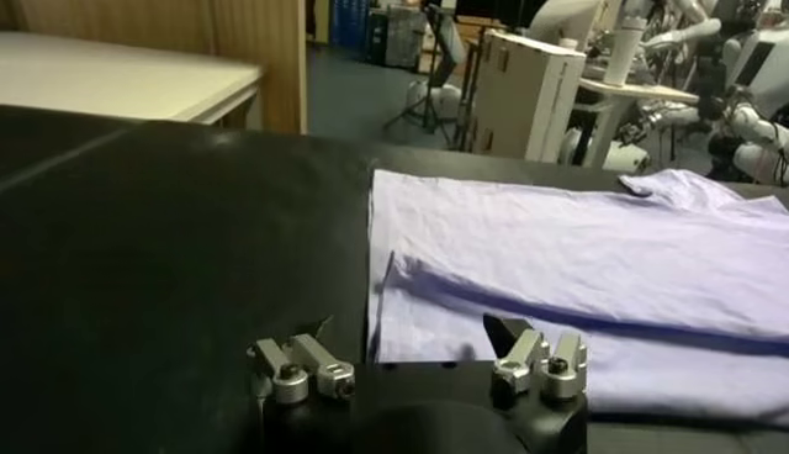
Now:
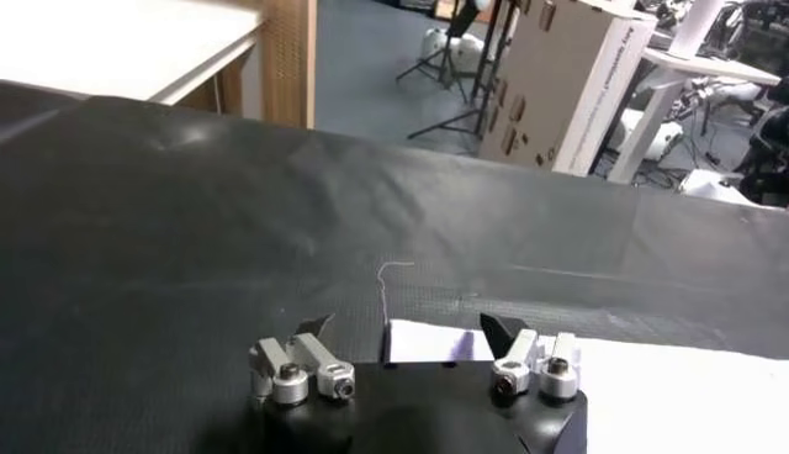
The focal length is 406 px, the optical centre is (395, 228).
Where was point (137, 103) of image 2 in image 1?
[179, 123]
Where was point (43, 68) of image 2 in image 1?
[108, 108]
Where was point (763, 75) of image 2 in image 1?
[684, 95]
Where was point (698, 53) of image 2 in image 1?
[628, 80]
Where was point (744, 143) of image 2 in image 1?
[707, 164]
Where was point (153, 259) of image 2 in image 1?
[204, 197]
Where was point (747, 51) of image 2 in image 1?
[703, 84]
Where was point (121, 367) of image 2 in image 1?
[194, 237]
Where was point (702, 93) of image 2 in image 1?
[652, 117]
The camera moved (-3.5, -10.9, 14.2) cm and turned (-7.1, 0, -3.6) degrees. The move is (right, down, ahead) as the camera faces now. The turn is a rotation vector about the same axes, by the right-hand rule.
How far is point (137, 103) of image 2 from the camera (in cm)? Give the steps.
Same point in image 1: (179, 123)
Lens distortion: small
Without the rotation = (179, 123) rotated by (7.1, 0, 3.6) degrees = (179, 53)
Disparity in y = 53 - 103 = -50 px
Pixels from centre = 53 - 228 = -175 px
Depth = (focal length * move down - pixels from centre * move ahead) / disparity = (406 * (-10.9) - (-175) * 14.2) / (-50) = (-4425.4 - (-2485)) / (-50) = -1940.4 / (-50) = 38.8 cm
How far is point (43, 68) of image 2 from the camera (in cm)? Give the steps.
Same point in image 1: (108, 108)
Lens distortion: small
Without the rotation = (108, 108) rotated by (7.1, 0, 3.6) degrees = (104, 32)
Disparity in x = 104 - 43 = 61 px
Pixels from centre = 104 - 395 = -291 px
Depth = (focal length * move right - pixels from centre * move ahead) / disparity = (406 * (-3.5) - (-291) * 14.2) / 61 = (-1421 - (-4132.2)) / 61 = 2711.2 / 61 = 44.4 cm
